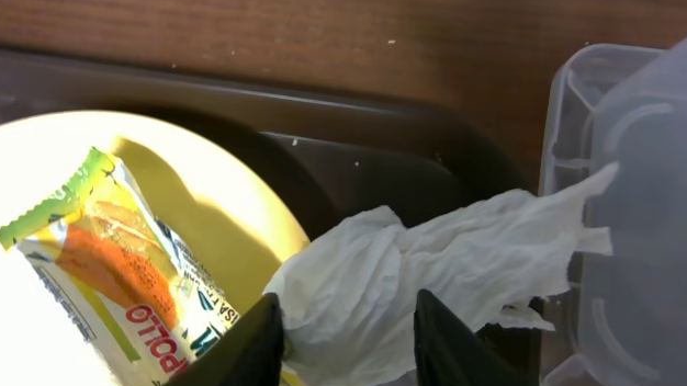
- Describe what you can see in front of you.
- A crumpled white tissue lies in the middle of the view, with my dark gripper fingers at the bottom edge. To the left is a round yellow plate with a colourful food wrapper on it, and to the right is a clear plastic container. Behind them is a dark brown surface with small crumbs or specks on it.
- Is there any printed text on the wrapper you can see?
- Yes, the wrapper has printed text on it.
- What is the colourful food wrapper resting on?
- The wrapper is resting on the round yellow plate.
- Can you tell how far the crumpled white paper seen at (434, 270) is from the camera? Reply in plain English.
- The range from the camera to the crumpled white paper seen at (434, 270) is 95 mm.
